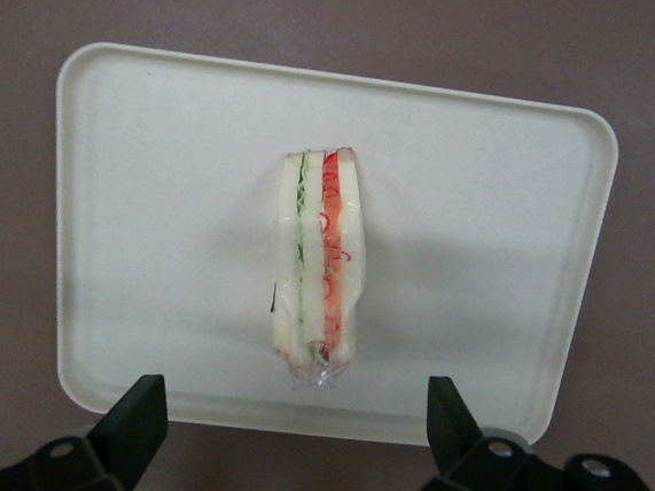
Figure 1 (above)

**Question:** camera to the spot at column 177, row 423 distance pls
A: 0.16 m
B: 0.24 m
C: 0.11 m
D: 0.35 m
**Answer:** D: 0.35 m

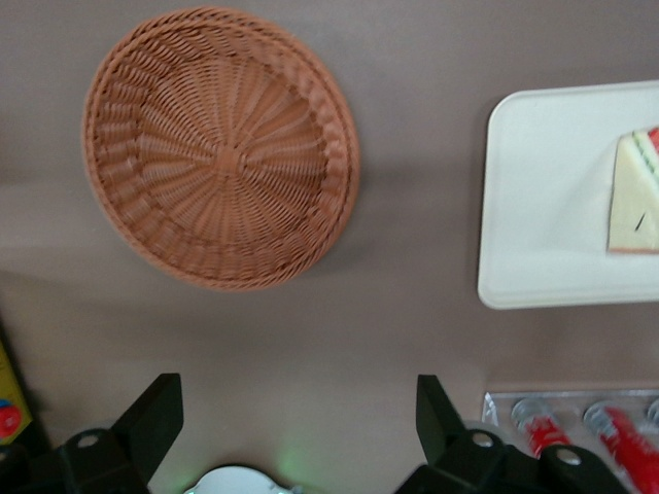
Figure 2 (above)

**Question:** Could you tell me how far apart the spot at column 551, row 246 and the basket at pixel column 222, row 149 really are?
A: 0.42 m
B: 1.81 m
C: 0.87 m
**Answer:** A: 0.42 m

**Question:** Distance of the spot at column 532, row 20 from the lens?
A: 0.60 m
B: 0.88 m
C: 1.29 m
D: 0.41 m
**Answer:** D: 0.41 m

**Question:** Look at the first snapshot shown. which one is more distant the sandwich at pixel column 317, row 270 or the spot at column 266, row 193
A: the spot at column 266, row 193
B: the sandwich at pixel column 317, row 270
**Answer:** A: the spot at column 266, row 193

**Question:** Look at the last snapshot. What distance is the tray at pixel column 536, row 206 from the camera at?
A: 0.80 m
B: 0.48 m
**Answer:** B: 0.48 m

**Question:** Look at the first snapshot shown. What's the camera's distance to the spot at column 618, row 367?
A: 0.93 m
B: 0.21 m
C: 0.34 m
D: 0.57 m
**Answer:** C: 0.34 m

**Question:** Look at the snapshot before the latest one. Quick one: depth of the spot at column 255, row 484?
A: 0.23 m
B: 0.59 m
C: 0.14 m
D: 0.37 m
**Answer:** D: 0.37 m

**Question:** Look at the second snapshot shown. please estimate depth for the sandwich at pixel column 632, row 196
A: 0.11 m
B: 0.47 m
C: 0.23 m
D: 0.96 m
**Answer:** B: 0.47 m

